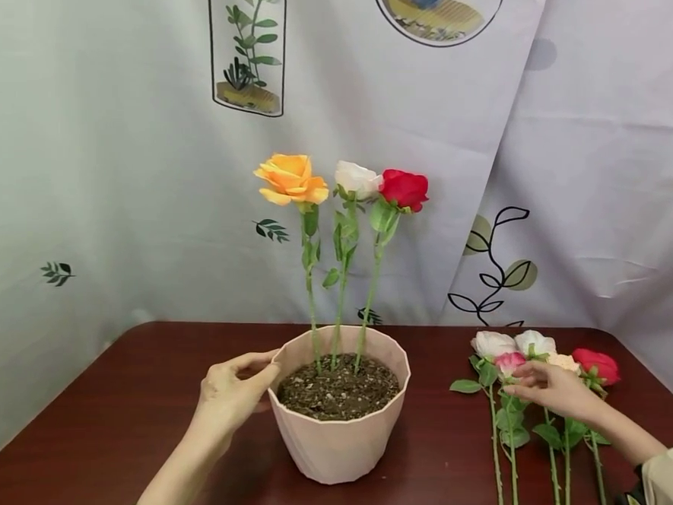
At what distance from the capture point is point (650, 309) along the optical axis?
54.1 centimetres

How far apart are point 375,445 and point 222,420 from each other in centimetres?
17.5

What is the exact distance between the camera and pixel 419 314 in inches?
28.08

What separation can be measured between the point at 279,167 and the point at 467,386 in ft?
1.574

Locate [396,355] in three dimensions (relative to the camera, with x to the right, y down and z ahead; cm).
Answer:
(8.1, 15.5, 46.9)

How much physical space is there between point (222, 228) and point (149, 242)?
13.2 centimetres

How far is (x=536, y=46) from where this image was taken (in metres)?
0.452

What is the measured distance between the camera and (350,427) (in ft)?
1.154

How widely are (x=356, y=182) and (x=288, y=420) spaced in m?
0.319

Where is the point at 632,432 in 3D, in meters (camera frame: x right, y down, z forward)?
(0.311, 0.212, 0.323)

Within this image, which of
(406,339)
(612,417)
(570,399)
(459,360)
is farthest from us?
(406,339)

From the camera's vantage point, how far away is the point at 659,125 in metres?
0.445

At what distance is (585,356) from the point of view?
0.550 m

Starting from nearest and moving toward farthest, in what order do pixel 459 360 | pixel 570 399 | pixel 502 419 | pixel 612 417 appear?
pixel 612 417 → pixel 570 399 → pixel 502 419 → pixel 459 360

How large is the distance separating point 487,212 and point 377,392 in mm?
392

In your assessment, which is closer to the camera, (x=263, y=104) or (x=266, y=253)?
(x=263, y=104)

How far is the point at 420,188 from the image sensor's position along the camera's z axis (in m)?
0.472

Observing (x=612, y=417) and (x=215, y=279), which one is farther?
(x=215, y=279)

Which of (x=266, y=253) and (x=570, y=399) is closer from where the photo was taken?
(x=570, y=399)

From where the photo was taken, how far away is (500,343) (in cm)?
59.4

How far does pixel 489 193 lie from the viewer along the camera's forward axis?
59.1cm

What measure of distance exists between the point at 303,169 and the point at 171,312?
0.455 meters

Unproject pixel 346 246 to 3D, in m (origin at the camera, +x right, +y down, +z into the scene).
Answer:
(0.014, -0.010, 0.501)
